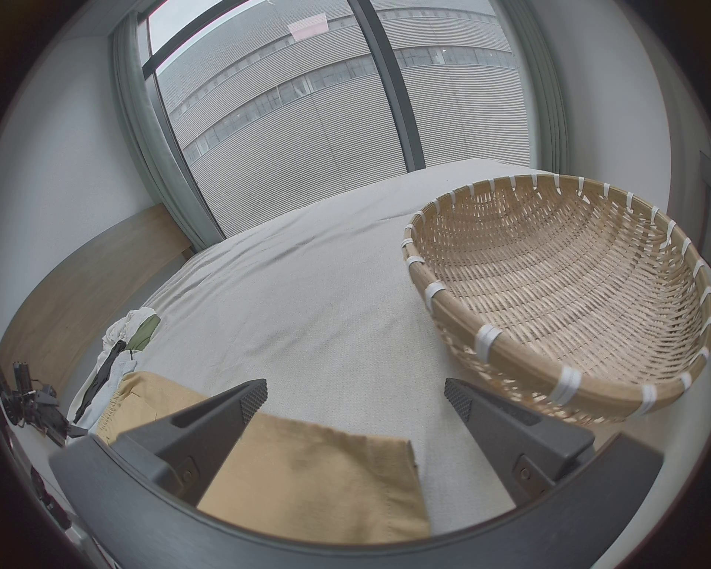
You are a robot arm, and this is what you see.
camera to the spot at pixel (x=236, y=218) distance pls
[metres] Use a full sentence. In camera coordinates, the spot at pixel (x=236, y=218) has a depth of 1.141 m.
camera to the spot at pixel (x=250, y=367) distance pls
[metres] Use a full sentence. In camera coordinates, the spot at pixel (x=250, y=367) has a depth of 0.189 m.
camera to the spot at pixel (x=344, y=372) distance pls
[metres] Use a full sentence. In camera coordinates, the spot at pixel (x=344, y=372) has a depth of 0.152 m.
